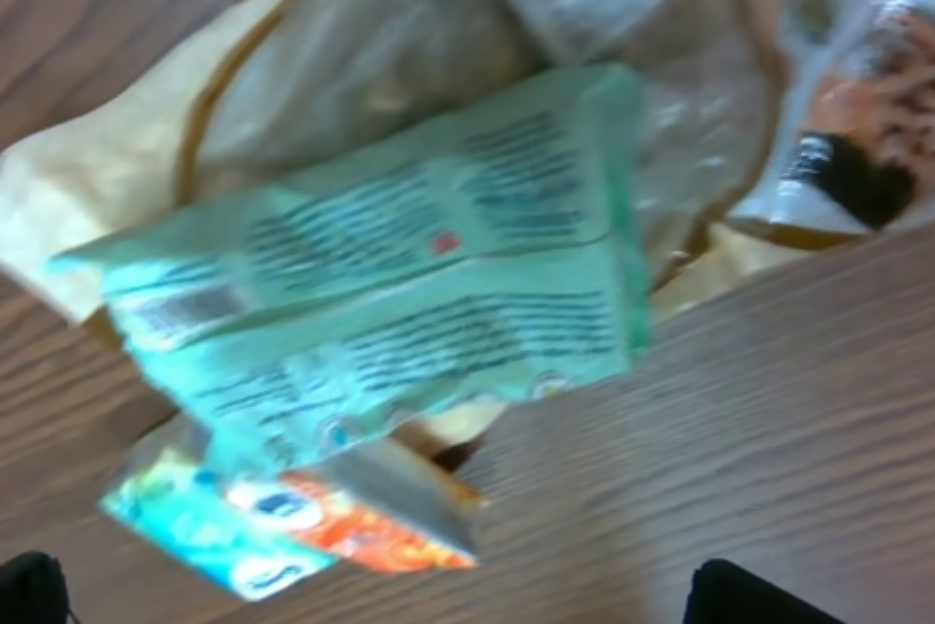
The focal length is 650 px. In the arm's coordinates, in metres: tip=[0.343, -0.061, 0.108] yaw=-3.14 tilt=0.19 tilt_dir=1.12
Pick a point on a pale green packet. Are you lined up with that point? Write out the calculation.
Pale green packet: pixel (411, 284)
Going straight down, the gripper lands at: (405, 349)
Gap right in the picture ≈ 0.000 m
Gap up in the picture ≈ 0.017 m
Picture right, in the arm's axes = (cos(yaw), sin(yaw)) = (cos(-3.14), sin(-3.14)) = (-1.000, -0.002)
Picture up, in the arm's axes = (-sin(yaw), cos(yaw)) = (0.002, -1.000)
Move = gap right × picture right + gap up × picture up = 0.000 × (-1.000, -0.002) + 0.017 × (0.002, -1.000) = (0.000, -0.017) m
New position = tip + move = (0.343, -0.061) + (0.000, -0.017) = (0.343, -0.078) m
Length of the move = √(0.000² + (-0.017)²) = 0.017 m
Lined up (within 0.02 m)? 0.017 < 0.02, so yes
